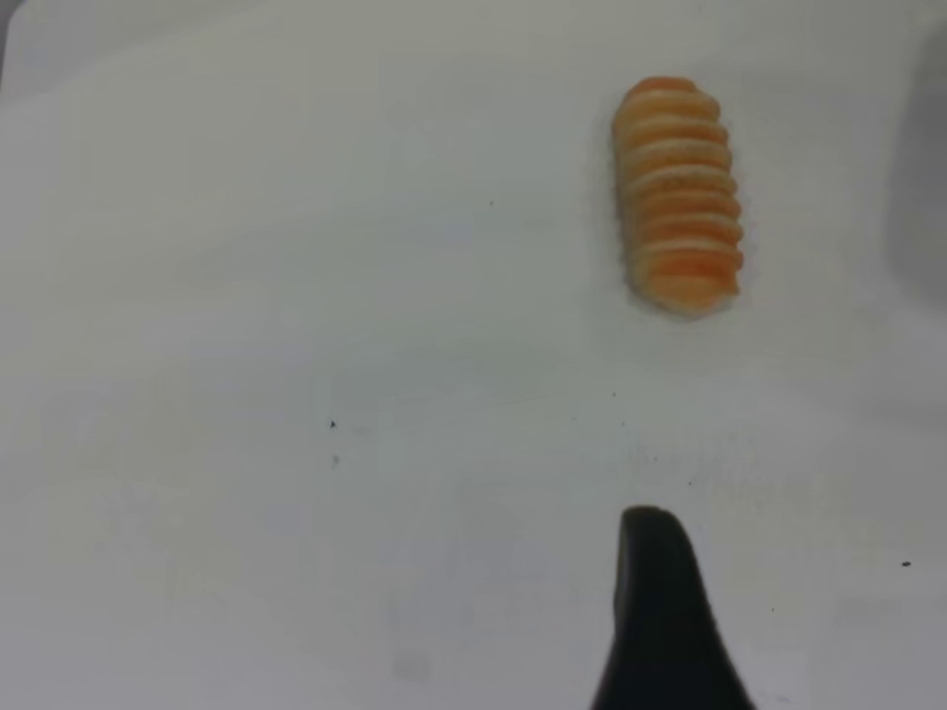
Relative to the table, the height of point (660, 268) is 3.5 cm.
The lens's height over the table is 46.0 cm.
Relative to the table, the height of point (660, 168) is 3.9 cm.
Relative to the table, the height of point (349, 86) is 0.0 cm.
